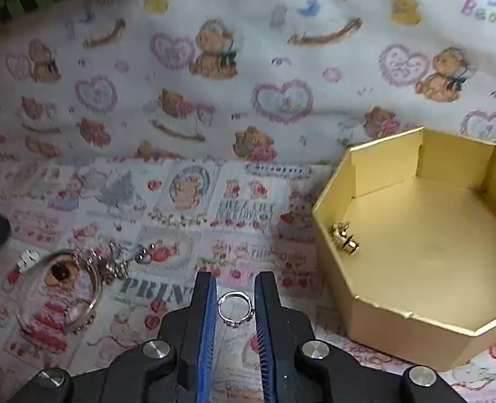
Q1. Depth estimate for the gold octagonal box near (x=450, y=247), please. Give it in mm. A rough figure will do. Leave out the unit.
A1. 166

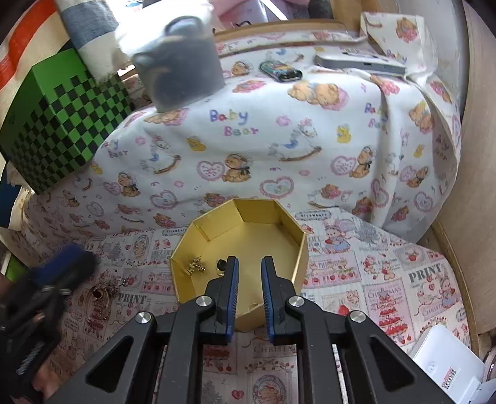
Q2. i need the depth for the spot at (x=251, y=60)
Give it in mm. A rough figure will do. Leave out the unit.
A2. 198

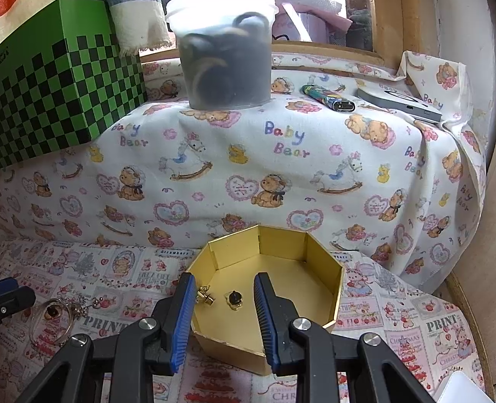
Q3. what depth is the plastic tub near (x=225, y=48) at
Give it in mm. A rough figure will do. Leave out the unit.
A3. 152

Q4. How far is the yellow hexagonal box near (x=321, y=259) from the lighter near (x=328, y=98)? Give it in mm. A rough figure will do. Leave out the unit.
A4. 142

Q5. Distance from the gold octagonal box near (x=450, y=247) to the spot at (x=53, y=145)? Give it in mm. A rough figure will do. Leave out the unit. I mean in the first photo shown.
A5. 312

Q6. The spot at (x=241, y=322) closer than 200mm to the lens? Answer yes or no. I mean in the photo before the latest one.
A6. Yes

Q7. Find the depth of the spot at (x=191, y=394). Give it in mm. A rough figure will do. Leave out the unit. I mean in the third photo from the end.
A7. 69

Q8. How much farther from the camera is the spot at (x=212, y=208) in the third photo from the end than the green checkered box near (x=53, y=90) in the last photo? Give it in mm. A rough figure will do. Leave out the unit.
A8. 97

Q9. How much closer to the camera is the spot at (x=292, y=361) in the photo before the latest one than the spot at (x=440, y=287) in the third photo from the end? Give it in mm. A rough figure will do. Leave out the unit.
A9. 32

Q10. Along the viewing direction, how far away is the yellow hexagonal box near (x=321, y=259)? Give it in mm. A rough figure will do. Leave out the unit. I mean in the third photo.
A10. 191

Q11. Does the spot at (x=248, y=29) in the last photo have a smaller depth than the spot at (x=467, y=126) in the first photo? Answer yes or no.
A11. Yes

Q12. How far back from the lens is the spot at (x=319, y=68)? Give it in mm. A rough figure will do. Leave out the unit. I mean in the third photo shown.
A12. 239

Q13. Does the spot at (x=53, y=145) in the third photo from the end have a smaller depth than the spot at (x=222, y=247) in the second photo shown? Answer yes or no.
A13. No

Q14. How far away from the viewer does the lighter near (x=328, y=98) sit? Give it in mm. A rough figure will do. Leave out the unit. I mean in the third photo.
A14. 187

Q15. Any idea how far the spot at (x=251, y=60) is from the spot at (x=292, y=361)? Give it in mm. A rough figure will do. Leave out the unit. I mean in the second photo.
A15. 310

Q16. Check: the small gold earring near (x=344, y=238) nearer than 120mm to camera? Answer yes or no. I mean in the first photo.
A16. No

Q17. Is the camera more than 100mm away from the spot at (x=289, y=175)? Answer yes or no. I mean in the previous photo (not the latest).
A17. Yes

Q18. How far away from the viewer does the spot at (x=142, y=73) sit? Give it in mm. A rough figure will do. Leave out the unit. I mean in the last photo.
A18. 240

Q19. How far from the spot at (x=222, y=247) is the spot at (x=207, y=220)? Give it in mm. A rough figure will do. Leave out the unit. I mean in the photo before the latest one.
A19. 35

